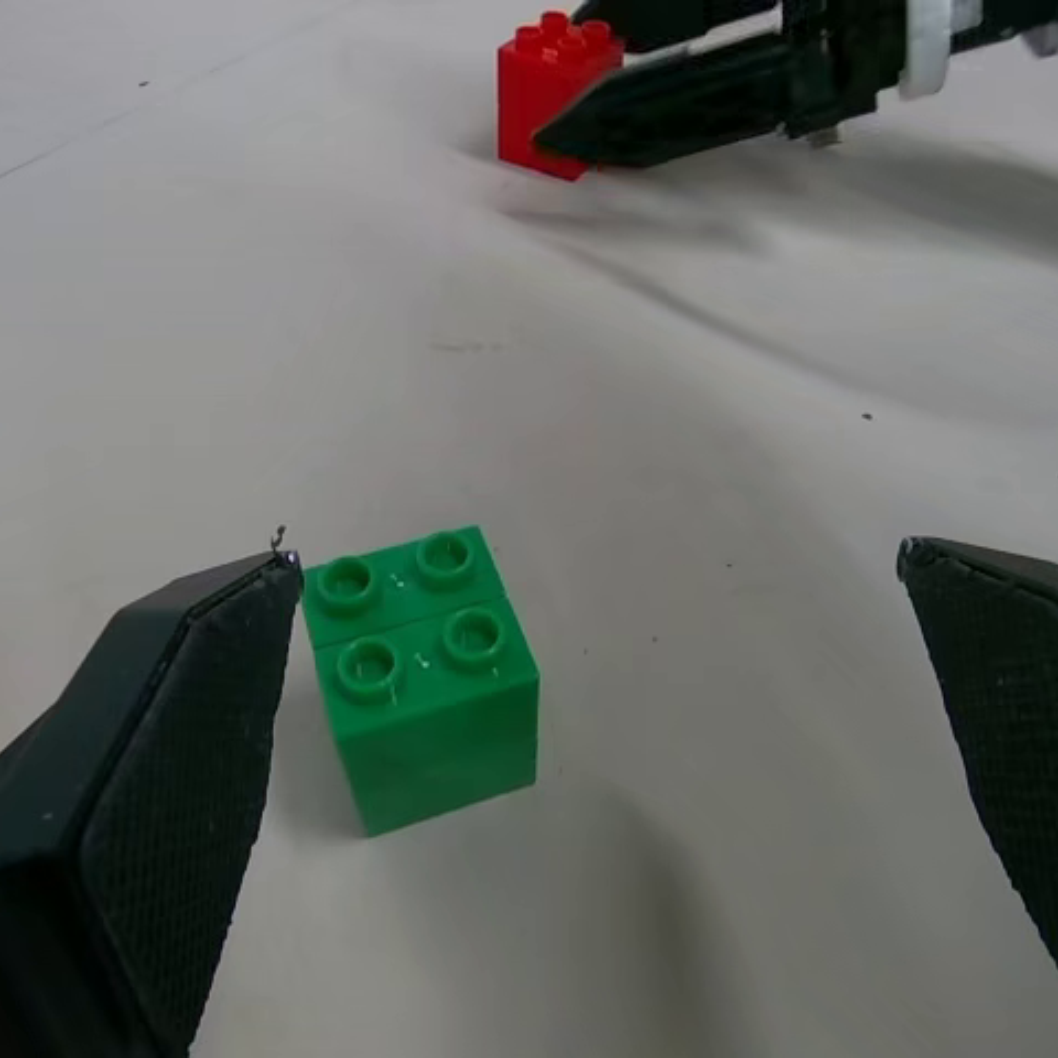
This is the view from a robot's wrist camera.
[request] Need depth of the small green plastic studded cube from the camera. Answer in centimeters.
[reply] 13.1 centimetres
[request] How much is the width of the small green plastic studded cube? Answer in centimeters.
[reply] 3.1 centimetres
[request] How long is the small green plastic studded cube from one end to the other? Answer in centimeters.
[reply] 4.7 centimetres
